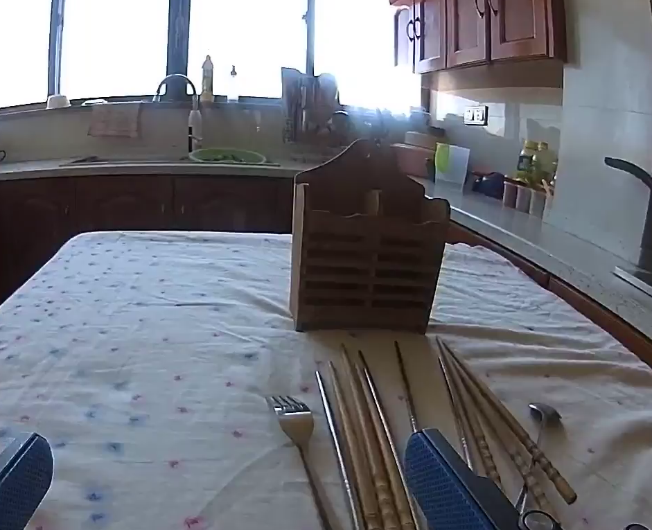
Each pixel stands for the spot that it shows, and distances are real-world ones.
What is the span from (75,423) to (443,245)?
14.32 inches

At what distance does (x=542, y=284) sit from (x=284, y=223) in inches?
37.83

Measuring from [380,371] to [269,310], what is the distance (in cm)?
17.0

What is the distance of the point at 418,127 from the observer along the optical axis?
7.224ft

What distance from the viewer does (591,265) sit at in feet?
2.071

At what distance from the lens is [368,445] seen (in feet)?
0.833

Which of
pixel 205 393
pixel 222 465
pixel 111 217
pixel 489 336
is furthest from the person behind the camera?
pixel 111 217

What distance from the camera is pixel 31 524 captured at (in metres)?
0.149

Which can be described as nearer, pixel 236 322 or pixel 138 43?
pixel 236 322

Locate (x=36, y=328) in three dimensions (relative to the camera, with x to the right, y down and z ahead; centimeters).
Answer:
(-29.7, 6.2, 36.7)

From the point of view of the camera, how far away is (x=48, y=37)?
1.728m

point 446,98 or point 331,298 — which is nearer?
point 331,298

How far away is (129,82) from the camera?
1917 millimetres

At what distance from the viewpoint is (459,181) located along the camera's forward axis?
145.2 centimetres

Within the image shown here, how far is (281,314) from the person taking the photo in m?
0.473

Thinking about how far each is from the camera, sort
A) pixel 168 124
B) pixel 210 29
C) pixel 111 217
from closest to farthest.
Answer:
1. pixel 111 217
2. pixel 168 124
3. pixel 210 29

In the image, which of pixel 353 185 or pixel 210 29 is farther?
pixel 210 29

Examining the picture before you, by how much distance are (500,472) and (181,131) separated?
1.918 meters

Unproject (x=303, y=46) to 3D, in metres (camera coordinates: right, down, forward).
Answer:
(-0.063, -1.159, 2.066)

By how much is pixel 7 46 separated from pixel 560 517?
2741 millimetres

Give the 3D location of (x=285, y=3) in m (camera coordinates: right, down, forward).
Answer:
(-0.132, -1.408, 1.999)

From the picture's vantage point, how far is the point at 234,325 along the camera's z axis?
0.437m

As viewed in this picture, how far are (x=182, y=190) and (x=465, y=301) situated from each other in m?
1.091
